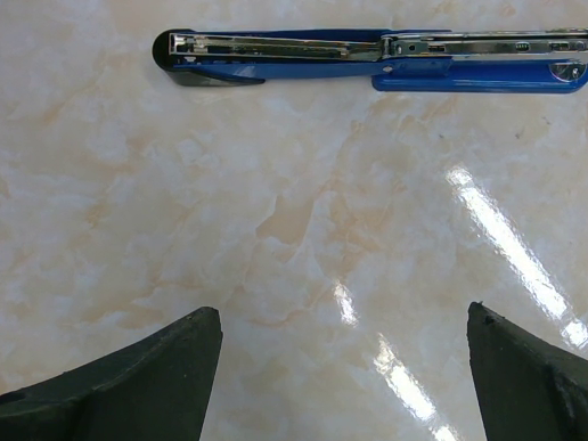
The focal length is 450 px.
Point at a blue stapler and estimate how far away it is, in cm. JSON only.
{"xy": [552, 60], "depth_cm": 29.0}
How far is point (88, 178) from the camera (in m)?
0.287
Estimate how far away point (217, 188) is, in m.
0.292
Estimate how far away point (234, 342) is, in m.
0.288
